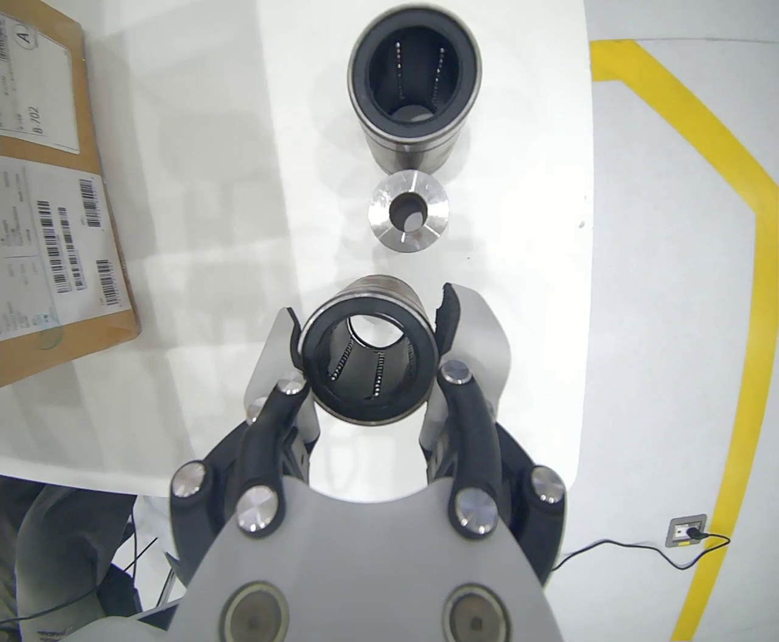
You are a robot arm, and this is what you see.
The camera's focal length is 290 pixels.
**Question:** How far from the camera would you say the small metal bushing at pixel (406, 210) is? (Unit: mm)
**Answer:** The depth is 145 mm.

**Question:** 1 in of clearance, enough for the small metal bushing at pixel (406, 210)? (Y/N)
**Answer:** N

